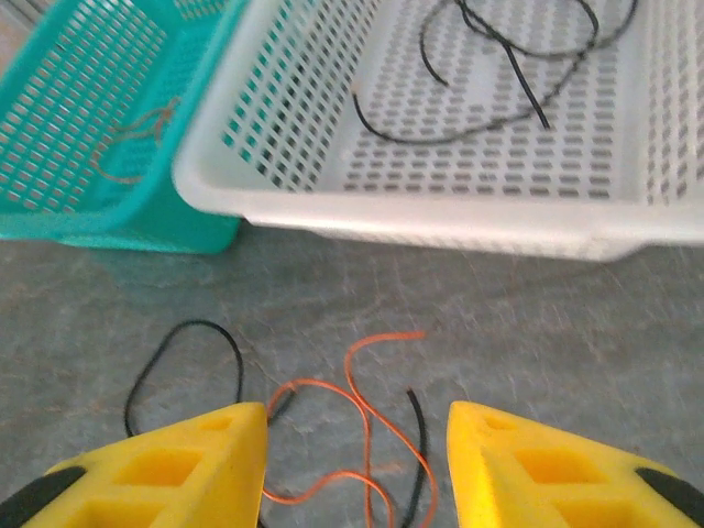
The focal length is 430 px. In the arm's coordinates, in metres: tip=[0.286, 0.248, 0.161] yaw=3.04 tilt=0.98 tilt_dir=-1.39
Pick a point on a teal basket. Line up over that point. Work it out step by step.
Teal basket: pixel (66, 226)
Where the gripper would land: (468, 454)
Gap right in the picture: about -0.185 m
Gap up in the picture: about 0.111 m
Picture right, in the arm's axes = (cos(yaw), sin(yaw)) = (cos(3.04), sin(3.04)) = (-0.995, 0.101)
Picture up, in the arm's axes = (-sin(yaw), cos(yaw)) = (-0.101, -0.995)
Move = gap right * picture right + gap up * picture up = -0.185 * (-0.995, 0.101) + 0.111 * (-0.101, -0.995) = (0.173, -0.129) m
Goal = tip + move = (0.286, 0.248) + (0.173, -0.129) = (0.459, 0.119) m
Length of the move = sqrt(0.173^2 + (-0.129)^2) = 0.216 m
Lined up before the move (within 0.02 m)? 0.216 >= 0.02, so no
